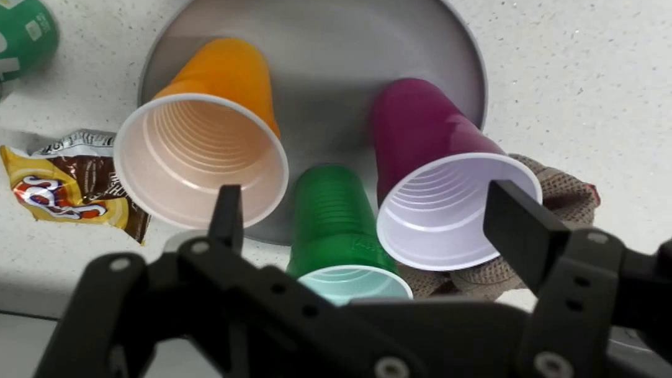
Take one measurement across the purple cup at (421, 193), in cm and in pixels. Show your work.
Physical size ≈ 8.6 cm
Opposite edges: (379, 241), (479, 130)
Size in the image = √((479 − 379)² + (241 − 130)²) = 149 px
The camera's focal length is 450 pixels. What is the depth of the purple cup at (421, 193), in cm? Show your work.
Depth = focal length × physical size / size in the image = 450 × 8.6 / 149 = 26.0 cm
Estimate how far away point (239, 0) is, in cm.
30.2
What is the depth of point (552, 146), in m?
0.377
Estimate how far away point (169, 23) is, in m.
0.299
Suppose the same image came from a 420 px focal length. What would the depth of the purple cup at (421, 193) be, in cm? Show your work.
Depth = focal length × physical size / size in the image = 420 × 8.6 / 149 = 24.2 cm
